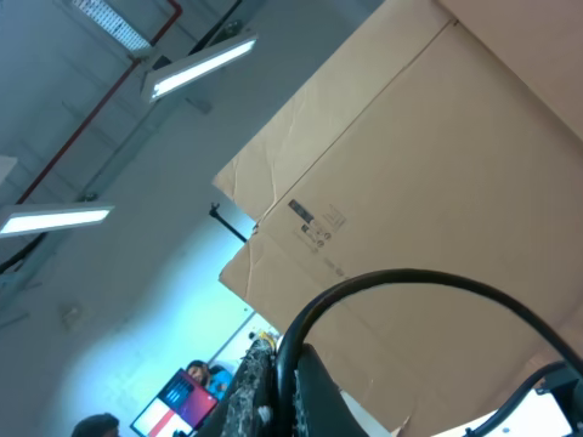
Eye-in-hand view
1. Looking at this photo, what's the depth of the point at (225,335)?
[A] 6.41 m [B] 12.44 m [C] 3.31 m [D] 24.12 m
C
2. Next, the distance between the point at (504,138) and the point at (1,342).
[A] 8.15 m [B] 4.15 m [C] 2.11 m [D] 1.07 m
B
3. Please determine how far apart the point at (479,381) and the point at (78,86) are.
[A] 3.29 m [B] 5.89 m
A
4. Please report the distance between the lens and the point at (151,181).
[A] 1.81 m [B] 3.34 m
B
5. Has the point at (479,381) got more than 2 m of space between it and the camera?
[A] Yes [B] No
B
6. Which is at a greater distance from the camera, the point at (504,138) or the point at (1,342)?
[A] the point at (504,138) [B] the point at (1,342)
B
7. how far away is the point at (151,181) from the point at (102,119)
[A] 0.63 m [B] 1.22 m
A
